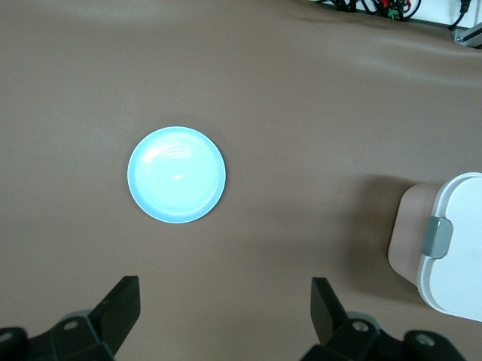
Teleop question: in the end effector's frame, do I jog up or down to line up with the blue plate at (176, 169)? up
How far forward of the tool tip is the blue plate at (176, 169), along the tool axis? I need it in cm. 40.9 centimetres
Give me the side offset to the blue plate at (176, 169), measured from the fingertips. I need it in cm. 12.0 centimetres left
